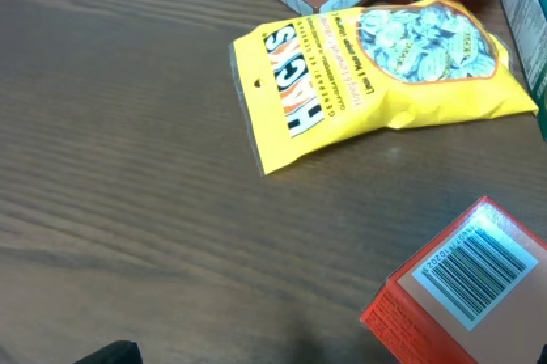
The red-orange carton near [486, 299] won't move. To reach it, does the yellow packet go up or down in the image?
down
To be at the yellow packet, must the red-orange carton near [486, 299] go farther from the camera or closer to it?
farther
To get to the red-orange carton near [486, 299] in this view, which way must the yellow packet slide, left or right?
right
